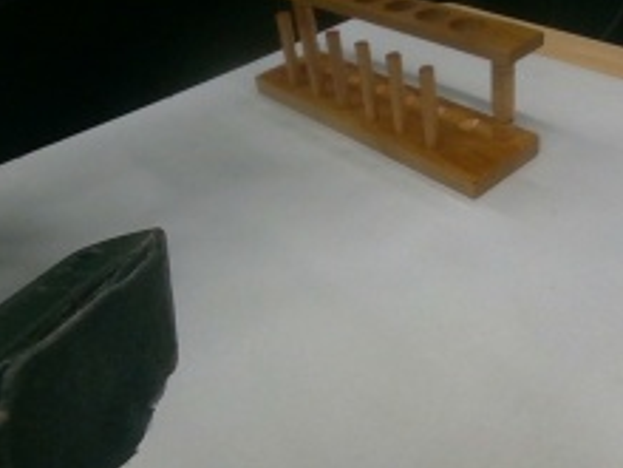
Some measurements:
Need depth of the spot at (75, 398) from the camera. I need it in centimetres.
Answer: about 6.9 cm
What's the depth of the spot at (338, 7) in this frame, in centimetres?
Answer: about 43.6 cm
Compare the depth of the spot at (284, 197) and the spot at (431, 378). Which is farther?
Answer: the spot at (284, 197)
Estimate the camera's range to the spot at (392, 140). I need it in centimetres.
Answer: about 41.1 cm
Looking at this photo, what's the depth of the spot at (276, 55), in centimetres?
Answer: about 59.4 cm
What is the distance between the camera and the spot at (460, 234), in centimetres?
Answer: about 34.9 cm
